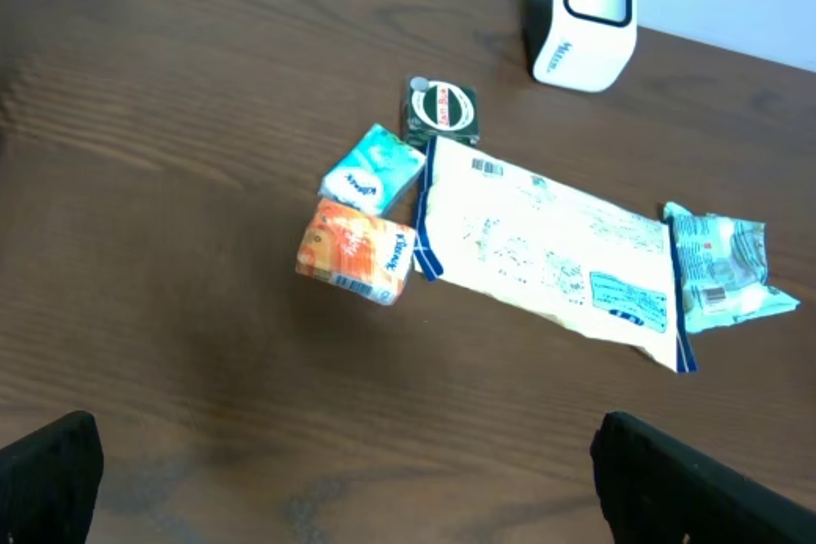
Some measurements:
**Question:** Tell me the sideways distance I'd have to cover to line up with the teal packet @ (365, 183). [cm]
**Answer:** 1.6 centimeters right

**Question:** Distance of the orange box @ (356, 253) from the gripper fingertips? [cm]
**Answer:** roughly 25.5 centimeters

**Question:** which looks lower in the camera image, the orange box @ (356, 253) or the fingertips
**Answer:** the fingertips

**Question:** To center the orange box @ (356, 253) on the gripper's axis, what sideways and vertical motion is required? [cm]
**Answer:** 0.8 centimeters right / 7.6 centimeters down

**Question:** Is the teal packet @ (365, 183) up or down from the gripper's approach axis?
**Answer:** down

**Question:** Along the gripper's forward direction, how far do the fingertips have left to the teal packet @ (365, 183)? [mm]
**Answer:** roughly 288 millimeters

